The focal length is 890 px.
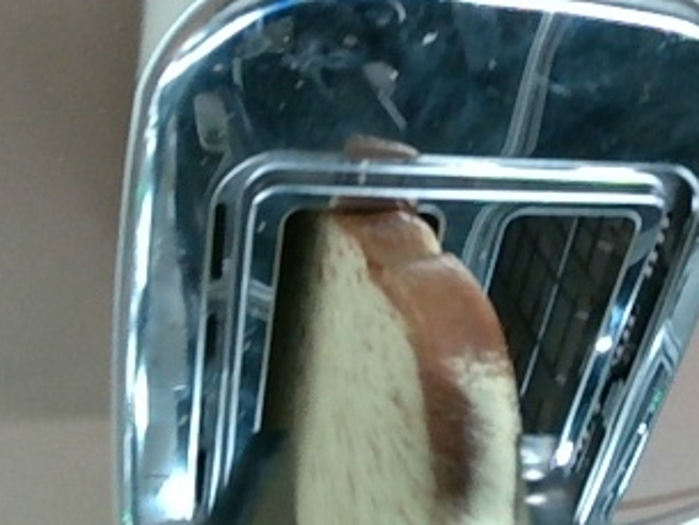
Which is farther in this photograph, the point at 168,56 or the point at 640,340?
the point at 640,340

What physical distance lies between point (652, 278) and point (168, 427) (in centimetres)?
12.8

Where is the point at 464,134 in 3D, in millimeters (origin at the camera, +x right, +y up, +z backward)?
(25, 28, -191)

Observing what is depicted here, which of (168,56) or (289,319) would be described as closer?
(168,56)

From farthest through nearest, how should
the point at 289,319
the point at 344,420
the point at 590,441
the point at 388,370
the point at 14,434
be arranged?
the point at 14,434
the point at 590,441
the point at 289,319
the point at 344,420
the point at 388,370

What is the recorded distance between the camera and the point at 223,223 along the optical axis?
0.654 feet

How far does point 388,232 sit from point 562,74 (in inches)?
2.02

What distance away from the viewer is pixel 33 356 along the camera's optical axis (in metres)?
0.438

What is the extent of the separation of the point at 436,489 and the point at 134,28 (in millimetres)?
257

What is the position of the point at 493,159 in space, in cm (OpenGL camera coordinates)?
(3.2, 2.3, -19.6)

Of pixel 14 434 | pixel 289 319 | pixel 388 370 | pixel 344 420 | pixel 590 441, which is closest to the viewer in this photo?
pixel 388 370

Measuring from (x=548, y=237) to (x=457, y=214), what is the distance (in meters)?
0.041

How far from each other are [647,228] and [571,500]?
0.097 m

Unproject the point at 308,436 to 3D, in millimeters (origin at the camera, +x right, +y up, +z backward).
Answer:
(-8, -38, -202)

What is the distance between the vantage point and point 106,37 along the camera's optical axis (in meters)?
0.352

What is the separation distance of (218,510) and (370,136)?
8.3 cm

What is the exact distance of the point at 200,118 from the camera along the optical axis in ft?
0.602

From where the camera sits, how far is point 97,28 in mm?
349

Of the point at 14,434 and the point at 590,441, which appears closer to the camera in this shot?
the point at 590,441

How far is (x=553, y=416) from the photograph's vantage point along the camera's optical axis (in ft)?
0.842

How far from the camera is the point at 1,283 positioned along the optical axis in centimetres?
41.1

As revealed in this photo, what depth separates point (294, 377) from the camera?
221 millimetres

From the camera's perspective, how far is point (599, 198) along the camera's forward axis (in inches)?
8.07
